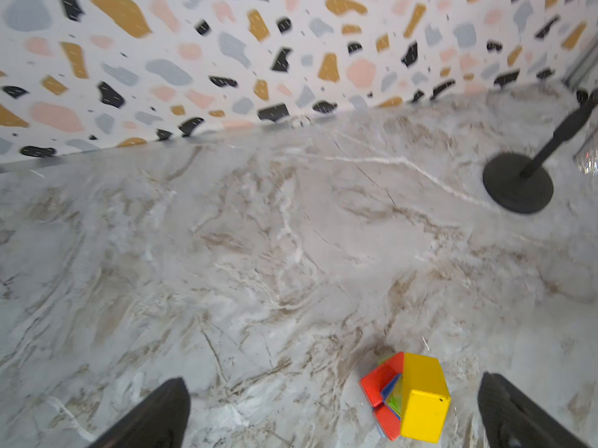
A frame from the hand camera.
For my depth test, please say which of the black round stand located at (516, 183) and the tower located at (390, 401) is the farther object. That's the black round stand.
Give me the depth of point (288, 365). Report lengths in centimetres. 38.1 centimetres, roughly.
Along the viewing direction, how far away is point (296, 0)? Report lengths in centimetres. 42.5 centimetres from the camera.
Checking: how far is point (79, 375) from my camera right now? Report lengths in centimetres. It's about 39.9 centimetres away.
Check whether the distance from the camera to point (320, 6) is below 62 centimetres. Yes.
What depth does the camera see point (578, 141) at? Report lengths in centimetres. 50.5 centimetres.
